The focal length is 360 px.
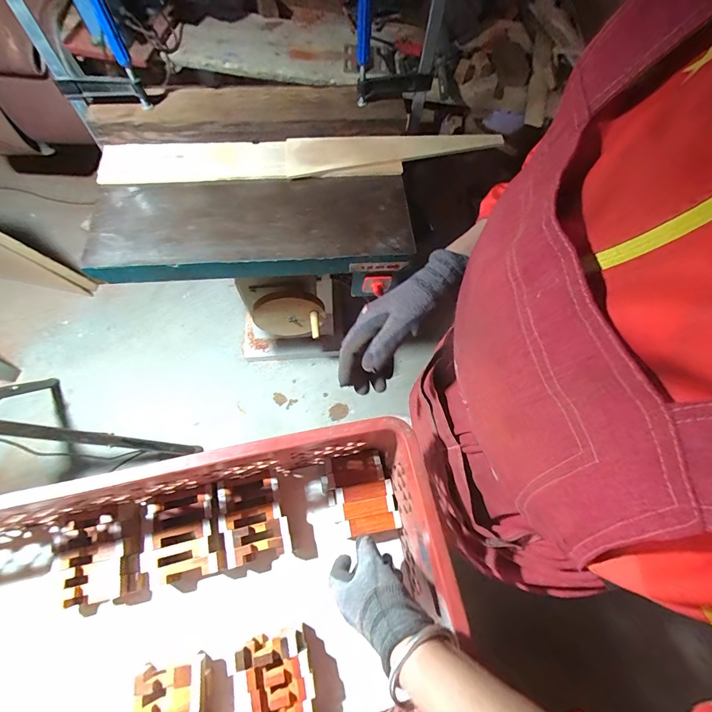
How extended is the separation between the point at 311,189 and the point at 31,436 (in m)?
0.871

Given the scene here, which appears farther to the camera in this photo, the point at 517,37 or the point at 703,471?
the point at 517,37

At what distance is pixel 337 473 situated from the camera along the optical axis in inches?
19.80

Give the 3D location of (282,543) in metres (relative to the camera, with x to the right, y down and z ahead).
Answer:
(-0.095, 0.241, 0.461)

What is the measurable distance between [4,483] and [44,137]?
1.191 metres

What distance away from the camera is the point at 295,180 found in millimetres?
763

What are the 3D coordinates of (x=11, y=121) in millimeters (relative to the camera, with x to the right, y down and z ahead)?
(-1147, -780, 1196)

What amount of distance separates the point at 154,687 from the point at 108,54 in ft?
4.900

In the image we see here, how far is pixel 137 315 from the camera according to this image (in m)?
1.503

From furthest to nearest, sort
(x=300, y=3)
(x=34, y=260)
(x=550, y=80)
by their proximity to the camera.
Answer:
(x=300, y=3)
(x=34, y=260)
(x=550, y=80)

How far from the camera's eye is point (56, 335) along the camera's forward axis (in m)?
1.400

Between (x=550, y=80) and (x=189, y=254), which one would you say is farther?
(x=550, y=80)

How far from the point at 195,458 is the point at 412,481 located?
23.3 cm

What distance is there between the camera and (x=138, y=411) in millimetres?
1321

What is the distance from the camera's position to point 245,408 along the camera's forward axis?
4.482 ft

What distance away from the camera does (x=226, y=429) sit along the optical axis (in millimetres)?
1323

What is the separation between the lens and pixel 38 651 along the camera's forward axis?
17.27 inches

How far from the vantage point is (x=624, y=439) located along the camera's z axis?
16.3cm

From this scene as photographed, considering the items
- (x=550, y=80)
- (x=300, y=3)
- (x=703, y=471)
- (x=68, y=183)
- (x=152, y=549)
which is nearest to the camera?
(x=703, y=471)

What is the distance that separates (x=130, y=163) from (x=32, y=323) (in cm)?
107.0

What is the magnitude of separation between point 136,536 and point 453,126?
55.71 inches

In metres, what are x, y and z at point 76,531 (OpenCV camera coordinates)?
(-0.349, 0.219, 0.449)

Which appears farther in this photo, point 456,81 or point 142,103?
point 456,81
